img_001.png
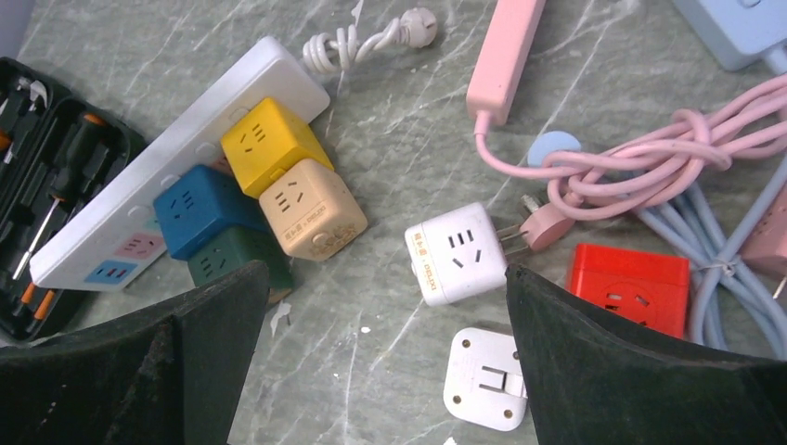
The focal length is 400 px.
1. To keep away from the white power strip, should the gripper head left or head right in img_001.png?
right
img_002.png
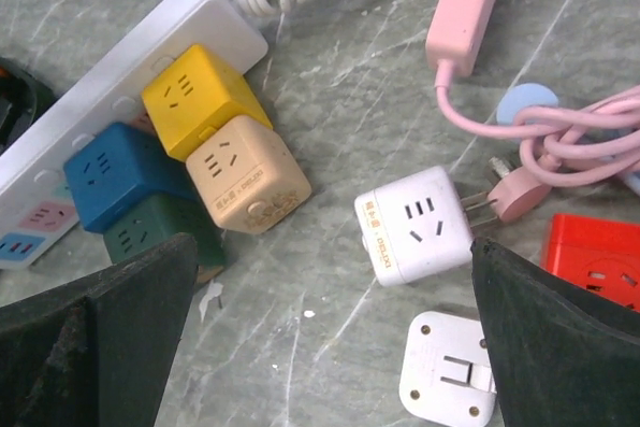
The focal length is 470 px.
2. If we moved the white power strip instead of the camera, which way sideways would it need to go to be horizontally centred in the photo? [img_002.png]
right
